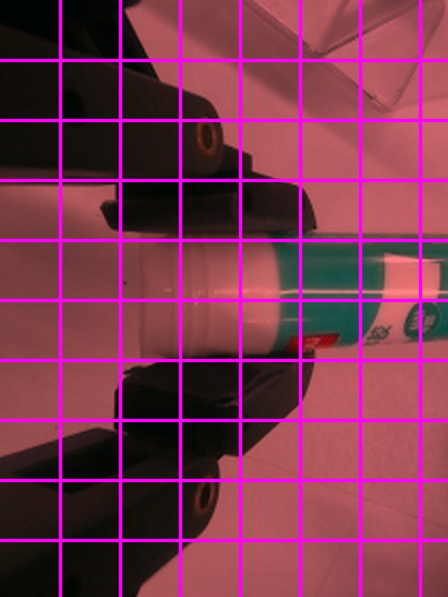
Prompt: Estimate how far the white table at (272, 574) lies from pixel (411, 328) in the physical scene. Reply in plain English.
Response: Approximately 0.178 metres.

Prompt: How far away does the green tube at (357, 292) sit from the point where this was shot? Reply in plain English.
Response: Depth: 0.083 metres.

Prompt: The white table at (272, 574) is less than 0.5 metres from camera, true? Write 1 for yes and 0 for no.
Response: 1

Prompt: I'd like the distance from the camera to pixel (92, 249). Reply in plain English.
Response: Looks like 0.164 metres.

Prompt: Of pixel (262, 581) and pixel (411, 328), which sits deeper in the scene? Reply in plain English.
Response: Farther: pixel (262, 581)

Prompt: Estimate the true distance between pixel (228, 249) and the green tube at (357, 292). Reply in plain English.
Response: I get 0.025 metres.

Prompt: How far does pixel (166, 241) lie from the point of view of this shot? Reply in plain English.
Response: I'd say 0.083 metres.

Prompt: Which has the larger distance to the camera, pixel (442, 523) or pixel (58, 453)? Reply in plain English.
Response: Pixel (442, 523) is more distant.

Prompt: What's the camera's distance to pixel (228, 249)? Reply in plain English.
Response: The depth is 0.082 metres.

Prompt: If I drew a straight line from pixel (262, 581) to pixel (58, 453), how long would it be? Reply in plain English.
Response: They're about 0.182 metres apart.

